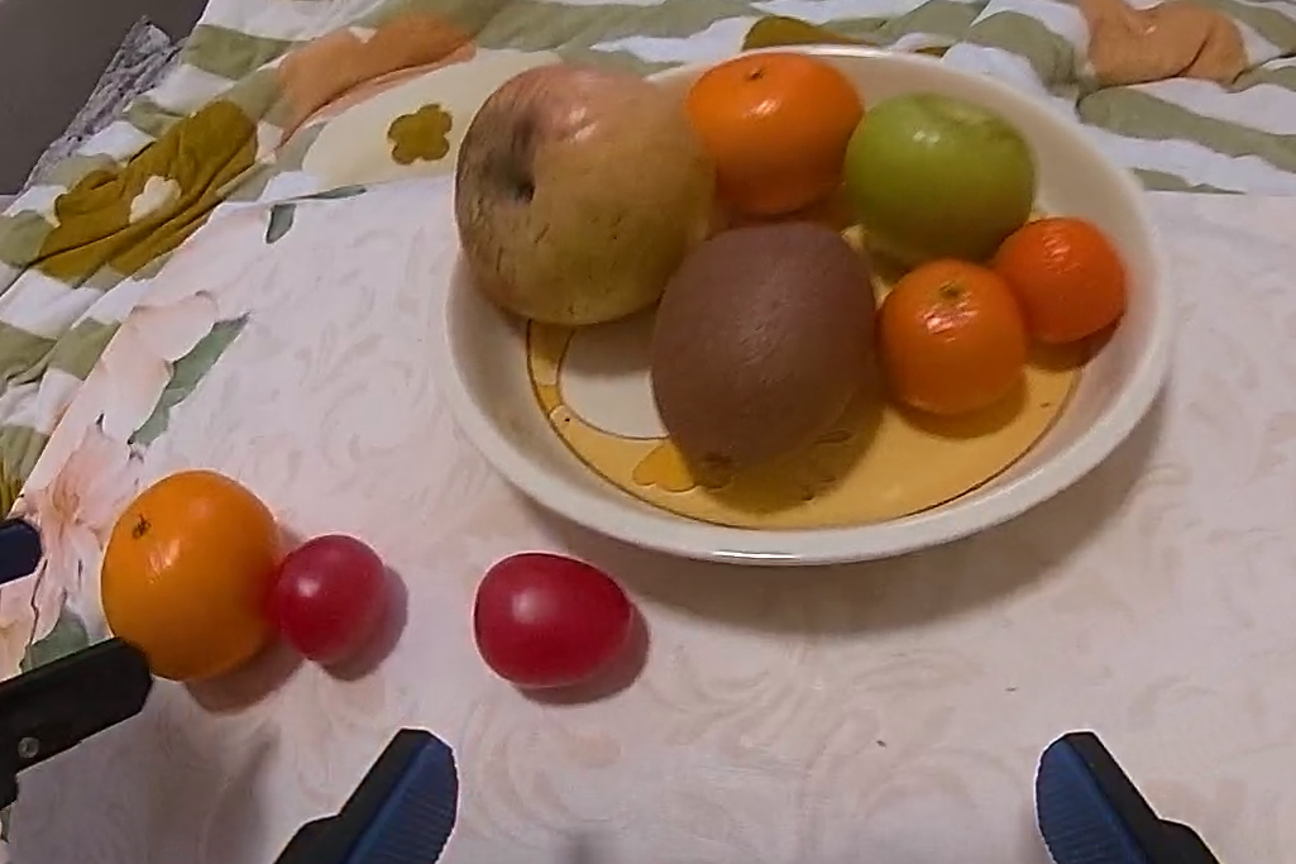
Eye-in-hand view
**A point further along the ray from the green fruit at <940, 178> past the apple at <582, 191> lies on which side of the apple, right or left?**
left

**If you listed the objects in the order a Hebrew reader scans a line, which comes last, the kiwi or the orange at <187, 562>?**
the orange

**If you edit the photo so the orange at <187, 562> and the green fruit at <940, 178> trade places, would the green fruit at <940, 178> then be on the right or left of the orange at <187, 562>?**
left

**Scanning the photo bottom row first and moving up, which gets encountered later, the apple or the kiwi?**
the apple

